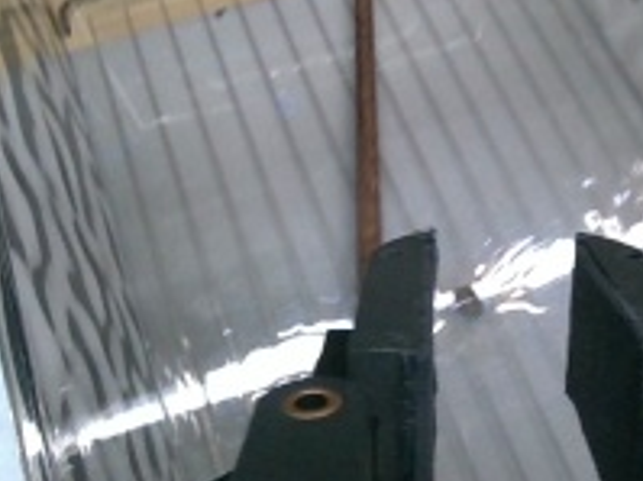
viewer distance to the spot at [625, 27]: 195 mm
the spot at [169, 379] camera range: 168 mm
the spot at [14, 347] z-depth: 96 mm
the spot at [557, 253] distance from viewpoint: 175 mm
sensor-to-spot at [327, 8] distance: 211 mm
